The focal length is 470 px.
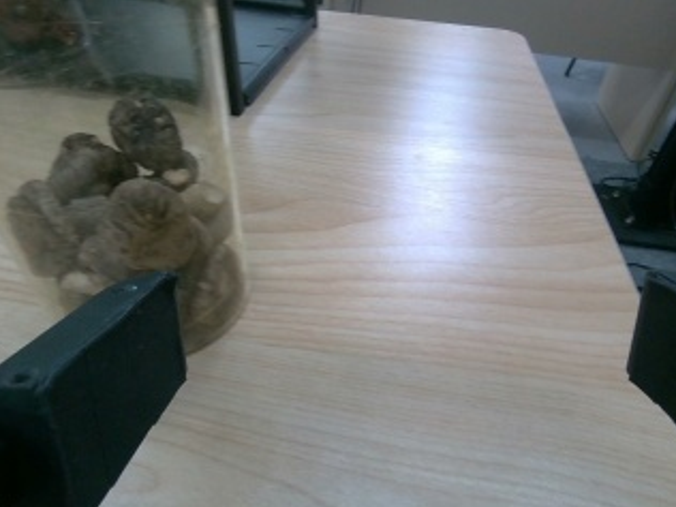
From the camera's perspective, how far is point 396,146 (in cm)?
26.3

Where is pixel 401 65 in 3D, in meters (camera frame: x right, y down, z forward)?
(0.050, -0.149, 0.364)

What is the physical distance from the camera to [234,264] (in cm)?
15.4

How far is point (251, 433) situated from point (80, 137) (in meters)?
0.087

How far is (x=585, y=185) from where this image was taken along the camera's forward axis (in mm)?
239

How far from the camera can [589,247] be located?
20.1 cm

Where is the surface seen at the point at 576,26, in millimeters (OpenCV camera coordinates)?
(753, -716, 1413)

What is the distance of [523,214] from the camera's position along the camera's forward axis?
21.7 centimetres

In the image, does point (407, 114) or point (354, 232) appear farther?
point (407, 114)

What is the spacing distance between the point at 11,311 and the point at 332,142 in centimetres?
16.8

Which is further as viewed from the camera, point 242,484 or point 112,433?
point 242,484

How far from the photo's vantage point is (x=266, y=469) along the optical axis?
125mm

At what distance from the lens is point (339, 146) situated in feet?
0.855

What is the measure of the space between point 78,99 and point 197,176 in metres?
0.033

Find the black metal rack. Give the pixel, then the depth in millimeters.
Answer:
(259, 45), 352 millimeters

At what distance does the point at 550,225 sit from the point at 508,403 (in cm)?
10.3

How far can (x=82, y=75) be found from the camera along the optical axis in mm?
97

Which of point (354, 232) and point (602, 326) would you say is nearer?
point (602, 326)
